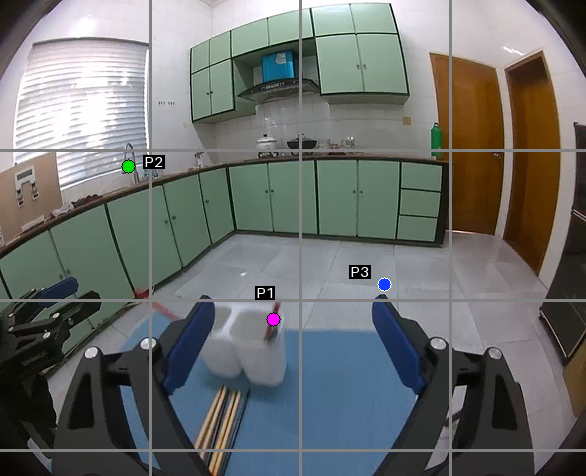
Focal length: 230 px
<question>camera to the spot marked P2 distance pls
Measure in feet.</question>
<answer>roughly 5.0 ft</answer>
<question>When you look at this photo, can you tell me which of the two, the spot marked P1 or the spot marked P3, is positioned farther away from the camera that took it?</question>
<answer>the spot marked P3</answer>
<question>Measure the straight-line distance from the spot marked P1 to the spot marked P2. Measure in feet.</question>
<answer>roughly 6.8 ft</answer>
